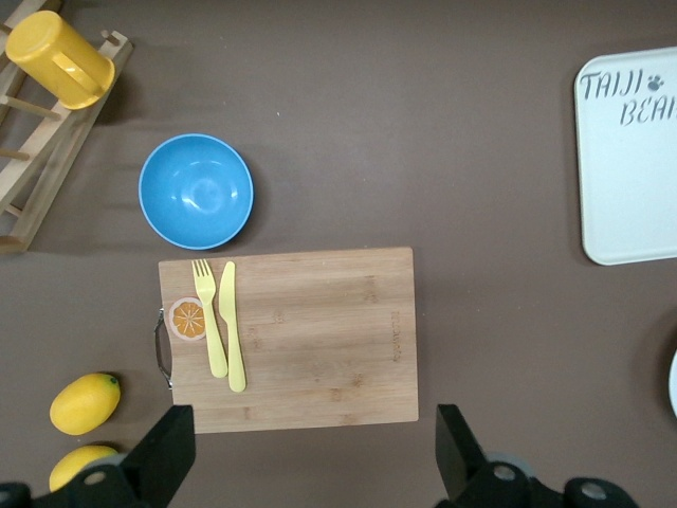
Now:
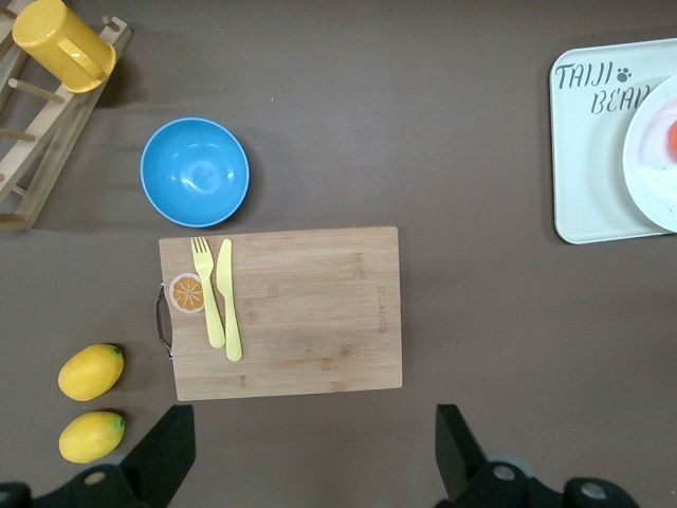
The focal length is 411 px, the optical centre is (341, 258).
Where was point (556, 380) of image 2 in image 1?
[587, 413]
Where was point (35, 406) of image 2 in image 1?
[26, 439]
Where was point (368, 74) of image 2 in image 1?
[380, 86]
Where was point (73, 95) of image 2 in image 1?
[70, 112]
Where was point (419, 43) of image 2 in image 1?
[433, 54]
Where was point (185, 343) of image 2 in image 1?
[185, 372]
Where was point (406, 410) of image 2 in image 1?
[423, 445]
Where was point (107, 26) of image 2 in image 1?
[107, 41]
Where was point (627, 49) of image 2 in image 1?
[659, 55]
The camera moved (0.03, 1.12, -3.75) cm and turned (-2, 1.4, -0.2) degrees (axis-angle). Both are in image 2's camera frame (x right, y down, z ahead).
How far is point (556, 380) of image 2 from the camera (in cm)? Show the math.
In image 1: (587, 413)
Lens distortion: small
Corrected for the turn = (587, 413) rotated by (2, -1.4, 0.2) degrees = (570, 396)
Parallax in y = 396 − 380 = 16 px
Pixels from centre = 396 − 258 = 138 px
Depth = (focal length × move down − pixels from centre × move ahead) / parallax = (411 × 1.12 − 138 × (-3.75)) / 16 = (460.32 − (-517.5)) / 16 = 977.82 / 16 = 61.1 cm
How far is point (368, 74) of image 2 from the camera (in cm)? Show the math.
In image 1: (380, 86)
Lens distortion: small
Corrected for the turn = (380, 86) rotated by (2, -1.4, 0.2) degrees = (371, 69)
Parallax in y = 69 − 74 = -5 px, too small to triangulate
Depth by eye ≈ 55.2 cm
